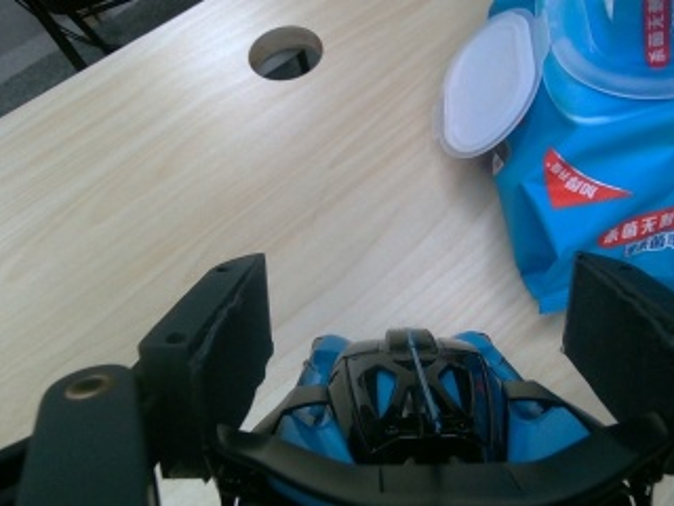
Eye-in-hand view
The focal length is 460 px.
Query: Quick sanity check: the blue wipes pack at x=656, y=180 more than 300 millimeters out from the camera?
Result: no
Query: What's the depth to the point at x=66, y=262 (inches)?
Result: 10.2 inches
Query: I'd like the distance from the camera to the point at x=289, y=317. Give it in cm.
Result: 22.9 centimeters
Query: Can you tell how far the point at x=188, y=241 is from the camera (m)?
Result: 0.254 meters
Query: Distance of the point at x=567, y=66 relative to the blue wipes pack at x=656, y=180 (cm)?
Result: 5.9 centimeters
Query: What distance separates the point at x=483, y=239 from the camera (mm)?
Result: 233 millimeters
